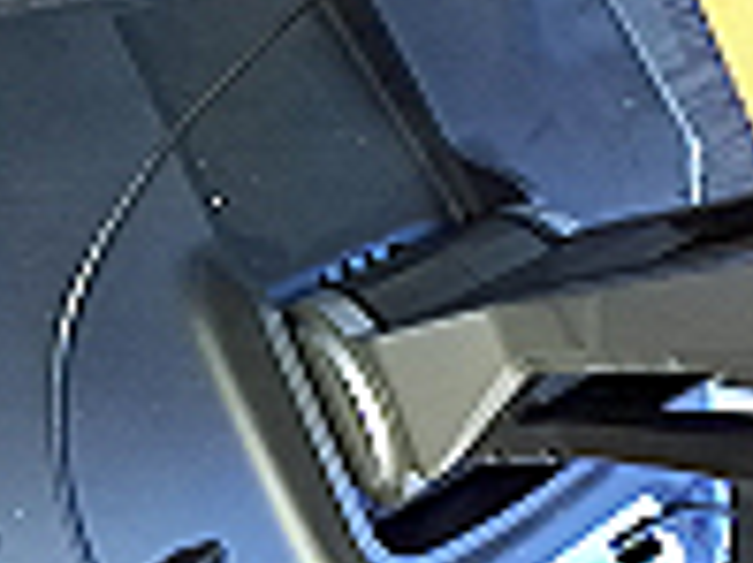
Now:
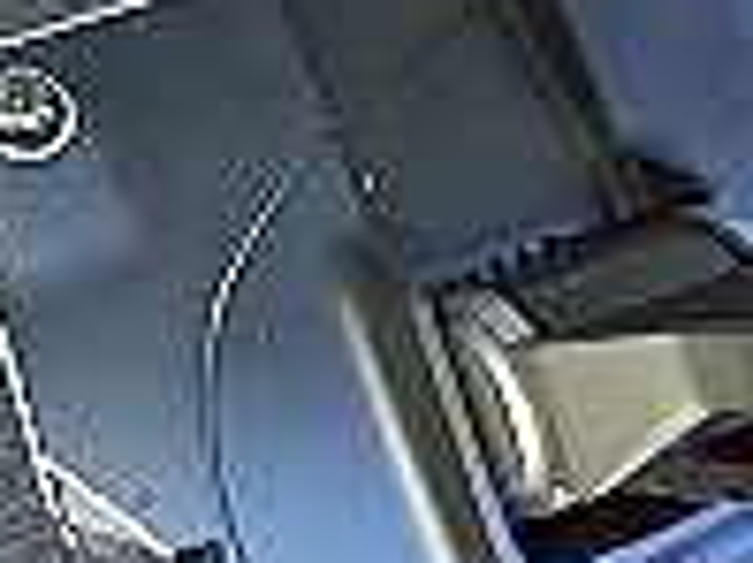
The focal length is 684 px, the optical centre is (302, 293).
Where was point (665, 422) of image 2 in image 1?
[489, 391]
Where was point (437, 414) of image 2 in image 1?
[293, 418]
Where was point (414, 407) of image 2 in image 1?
[272, 415]
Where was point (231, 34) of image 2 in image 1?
[64, 56]
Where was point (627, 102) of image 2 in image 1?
[452, 115]
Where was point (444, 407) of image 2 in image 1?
[300, 410]
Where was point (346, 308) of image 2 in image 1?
[199, 323]
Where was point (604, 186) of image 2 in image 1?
[438, 192]
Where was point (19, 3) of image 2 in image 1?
out of view
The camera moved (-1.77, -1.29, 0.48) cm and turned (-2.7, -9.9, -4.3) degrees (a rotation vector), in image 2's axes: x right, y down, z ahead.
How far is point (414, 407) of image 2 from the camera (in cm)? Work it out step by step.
Match in image 1: (272, 415)
Lens distortion: small
With the camera's turn undone = (272, 415) rotated by (2.7, 9.9, 4.3) degrees = (383, 384)
Parallax in x = 383 - 414 = -31 px
Pixels from centre = 383 - 302 = 81 px
Depth = (focal length × move right - pixels from centre × move ahead) / parallax = (684 × (-1.77) - 81 × 0.48) / (-31) = (-1210.68 - 38.88) / (-31) = -1249.56 / (-31) = 40.3 cm
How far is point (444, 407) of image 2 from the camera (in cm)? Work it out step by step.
Match in image 1: (300, 410)
Lens distortion: small
With the camera's turn undone = (300, 410) rotated by (2.7, 9.9, 4.3) degrees = (411, 382)
Parallax in x = 411 - 444 = -33 px
Pixels from centre = 411 - 302 = 109 px
Depth = (focal length × move right - pixels from centre × move ahead) / parallax = (684 × (-1.77) - 109 × 0.48) / (-33) = (-1210.68 - 52.32) / (-33) = -1263 / (-33) = 38.3 cm
